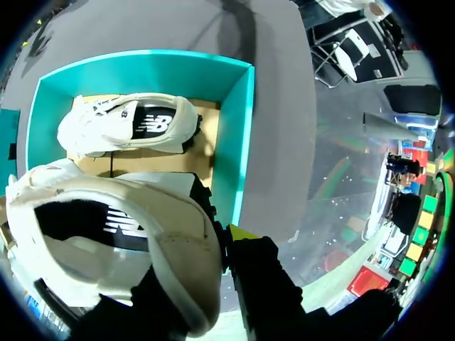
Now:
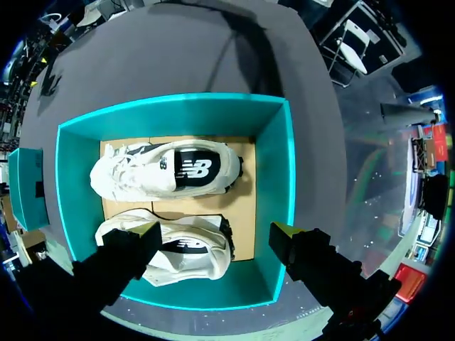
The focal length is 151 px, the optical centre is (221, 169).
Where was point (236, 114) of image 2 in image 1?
[201, 74]
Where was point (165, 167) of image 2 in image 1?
[125, 115]
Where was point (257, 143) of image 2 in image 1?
[222, 109]
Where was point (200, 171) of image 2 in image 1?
[159, 126]
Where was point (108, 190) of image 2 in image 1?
[71, 141]
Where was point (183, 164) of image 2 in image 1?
[144, 118]
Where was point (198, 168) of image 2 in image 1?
[158, 123]
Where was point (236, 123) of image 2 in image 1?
[201, 85]
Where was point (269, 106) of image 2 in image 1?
[234, 70]
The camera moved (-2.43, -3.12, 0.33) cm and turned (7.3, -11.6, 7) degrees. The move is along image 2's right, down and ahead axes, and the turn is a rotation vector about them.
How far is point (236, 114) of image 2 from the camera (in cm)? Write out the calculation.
In image 1: (201, 74)
Lens distortion: too large to triangulate
Depth ≈ 19.2 cm
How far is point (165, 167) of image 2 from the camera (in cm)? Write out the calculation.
In image 1: (125, 115)
Lens distortion: too large to triangulate
Depth ≈ 19.0 cm
